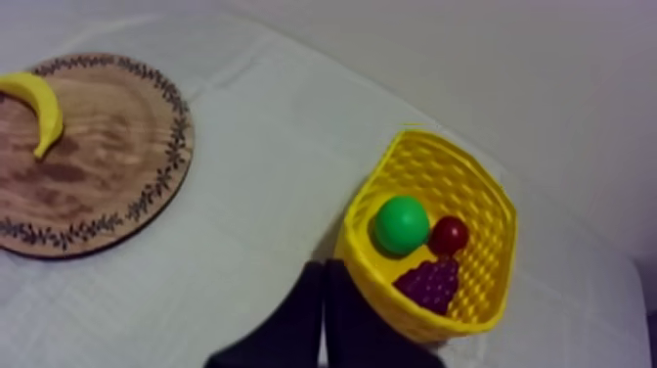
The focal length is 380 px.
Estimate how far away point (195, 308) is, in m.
0.320
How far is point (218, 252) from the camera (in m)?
0.363
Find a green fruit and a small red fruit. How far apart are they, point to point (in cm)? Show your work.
Green fruit: at (401, 225), depth ≈ 41.3 cm
Small red fruit: at (449, 235), depth ≈ 44.1 cm
Offset across the image ≈ 6.6 cm
Depth offset = 44.1 - 41.3 = 2.8 cm
Straight-line distance = √(offset across the image² + depth offset²) = √(6.6² + 2.8²) = 7.2 cm
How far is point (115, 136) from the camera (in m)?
0.384
